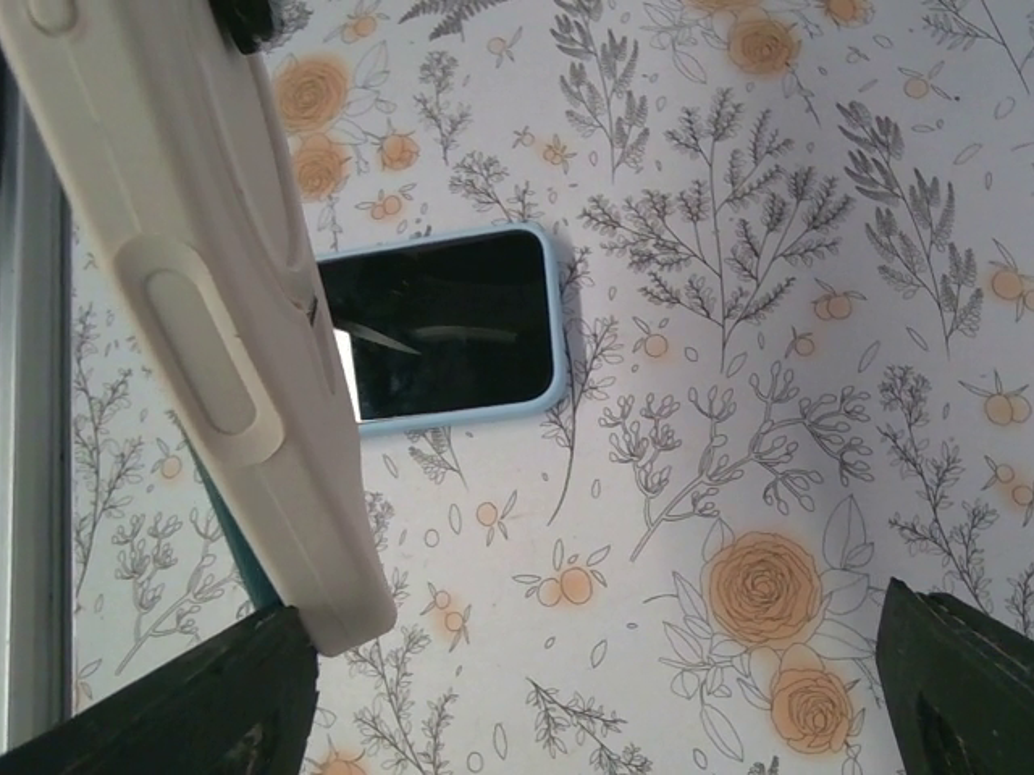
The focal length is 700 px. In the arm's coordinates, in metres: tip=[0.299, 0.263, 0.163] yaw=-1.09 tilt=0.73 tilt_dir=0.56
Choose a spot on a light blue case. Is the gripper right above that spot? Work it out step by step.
Light blue case: at (491, 412)
Where the gripper would land: (651, 611)
Offset right in the picture ≈ -0.058 m
Offset up in the picture ≈ 0.071 m
Picture right, in the arm's axes = (cos(yaw), sin(yaw)) = (cos(-1.09), sin(-1.09)) = (0.462, -0.887)
Picture up, in the arm's axes = (-sin(yaw), cos(yaw)) = (0.887, 0.462)
Move = offset right × picture right + offset up × picture up = -0.058 × (0.462, -0.887) + 0.071 × (0.887, 0.462) = (0.036, 0.084) m
New position = tip + move = (0.299, 0.263) + (0.036, 0.084) = (0.335, 0.347) m
Length of the move = √(0.036² + 0.084²) = 0.091 m
Lined up (within 0.02 m)? 0.091 ≥ 0.02, so no
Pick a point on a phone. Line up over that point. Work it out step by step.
Phone: at (445, 302)
Where the gripper would land: (651, 611)
Offset right in the picture ≈ -0.077 m
Offset up in the picture ≈ 0.114 m
Picture right, in the arm's axes = (cos(yaw), sin(yaw)) = (cos(-1.09), sin(-1.09)) = (0.462, -0.887)
Picture up, in the arm's axes = (-sin(yaw), cos(yaw)) = (0.887, 0.462)
Move = offset right × picture right + offset up × picture up = -0.077 × (0.462, -0.887) + 0.114 × (0.887, 0.462) = (0.066, 0.121) m
New position = tip + move = (0.299, 0.263) + (0.066, 0.121) = (0.365, 0.384) m
Length of the move = √(0.066² + 0.121²) = 0.138 m
Lined up before the move (within 0.02 m)? 0.138 ≥ 0.02, so no
